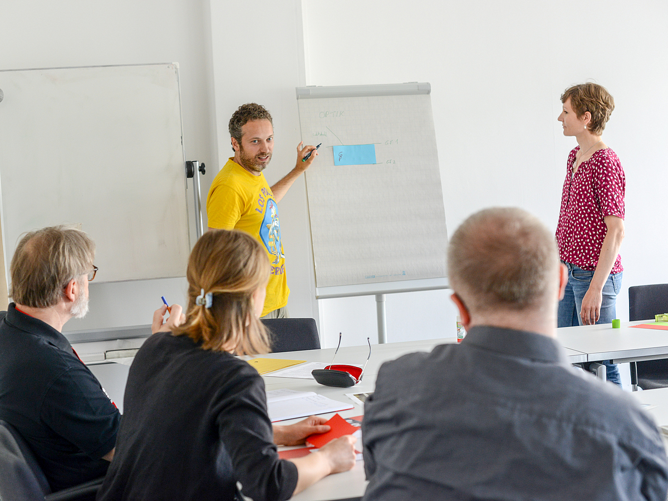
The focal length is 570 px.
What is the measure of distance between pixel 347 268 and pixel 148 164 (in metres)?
1.26

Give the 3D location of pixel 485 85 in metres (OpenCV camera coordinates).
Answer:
(1.01, -1.10, 3.79)

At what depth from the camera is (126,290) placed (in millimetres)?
3387

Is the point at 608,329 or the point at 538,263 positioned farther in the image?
the point at 608,329

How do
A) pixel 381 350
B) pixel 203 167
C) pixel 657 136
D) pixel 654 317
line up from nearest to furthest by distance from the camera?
pixel 381 350, pixel 654 317, pixel 203 167, pixel 657 136

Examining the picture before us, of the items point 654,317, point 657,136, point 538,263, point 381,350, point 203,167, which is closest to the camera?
point 538,263

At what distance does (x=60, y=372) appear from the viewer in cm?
135

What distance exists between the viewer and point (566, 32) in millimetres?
3883

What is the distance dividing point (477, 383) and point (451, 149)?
316 centimetres

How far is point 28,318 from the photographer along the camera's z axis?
1435mm

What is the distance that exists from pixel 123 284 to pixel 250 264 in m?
2.41

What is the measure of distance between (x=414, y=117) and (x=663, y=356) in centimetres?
192

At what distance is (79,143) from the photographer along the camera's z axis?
10.3ft

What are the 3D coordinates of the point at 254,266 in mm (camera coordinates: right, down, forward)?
(-171, 33, 1223)

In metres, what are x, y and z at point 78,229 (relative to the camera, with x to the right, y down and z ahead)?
(-0.75, -0.06, 1.68)

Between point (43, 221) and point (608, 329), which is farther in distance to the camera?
point (43, 221)

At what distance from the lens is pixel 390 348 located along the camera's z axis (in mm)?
2340

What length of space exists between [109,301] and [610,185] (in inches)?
110

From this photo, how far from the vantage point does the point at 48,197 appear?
313cm

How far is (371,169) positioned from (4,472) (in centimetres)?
249

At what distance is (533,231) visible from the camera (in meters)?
0.82

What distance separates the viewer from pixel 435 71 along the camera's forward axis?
374cm

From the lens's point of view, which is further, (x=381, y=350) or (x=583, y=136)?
(x=583, y=136)
